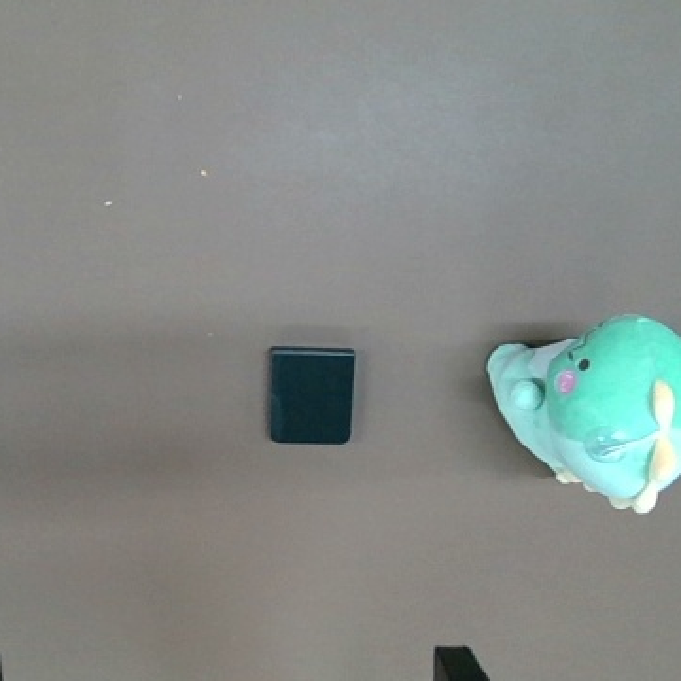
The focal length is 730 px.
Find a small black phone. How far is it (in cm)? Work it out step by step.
Location: (311, 396)
Edge pixels: (311, 349), (311, 443)
Size in pixels = 443 - 349 = 94 px
Physical size: about 8.3 cm
Distance = focal length * physical size / size in pixels = 730 * 8.3 / 94 = 64.5 cm
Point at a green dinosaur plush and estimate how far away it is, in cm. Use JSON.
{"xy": [604, 411], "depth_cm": 47.1}
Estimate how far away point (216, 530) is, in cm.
67.9
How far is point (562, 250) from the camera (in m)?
0.614
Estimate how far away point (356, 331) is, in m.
0.633
